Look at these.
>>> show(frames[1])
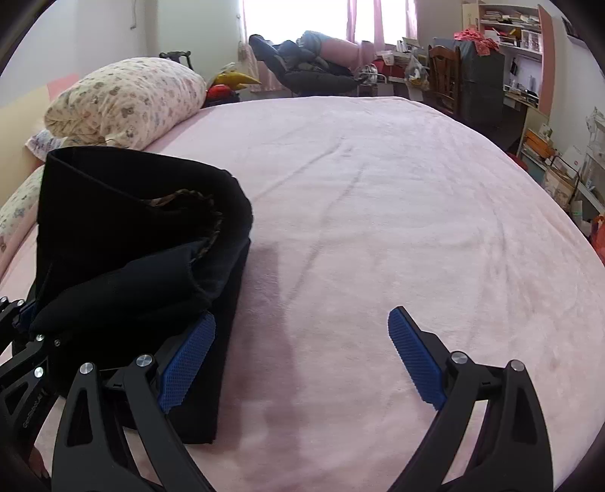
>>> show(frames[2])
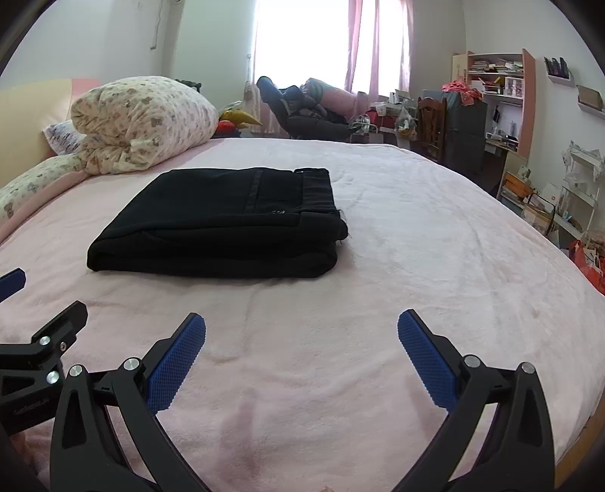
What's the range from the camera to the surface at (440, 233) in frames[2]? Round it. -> 33 cm
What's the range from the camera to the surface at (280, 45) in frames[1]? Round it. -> 107 cm
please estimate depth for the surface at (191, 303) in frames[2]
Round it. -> 19 cm
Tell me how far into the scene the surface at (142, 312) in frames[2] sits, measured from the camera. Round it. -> 16 cm
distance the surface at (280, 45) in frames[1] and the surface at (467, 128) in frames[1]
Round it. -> 122 cm
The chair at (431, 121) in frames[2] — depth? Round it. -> 147 cm
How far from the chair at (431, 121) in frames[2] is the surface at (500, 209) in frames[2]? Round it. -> 144 cm
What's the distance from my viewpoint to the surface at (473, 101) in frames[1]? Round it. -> 102 cm
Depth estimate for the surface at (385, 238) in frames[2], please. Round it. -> 30 cm
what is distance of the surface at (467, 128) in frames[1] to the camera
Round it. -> 60 cm
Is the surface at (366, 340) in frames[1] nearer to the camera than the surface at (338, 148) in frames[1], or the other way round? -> The surface at (366, 340) in frames[1]
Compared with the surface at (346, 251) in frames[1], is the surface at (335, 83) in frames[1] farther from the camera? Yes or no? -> Yes
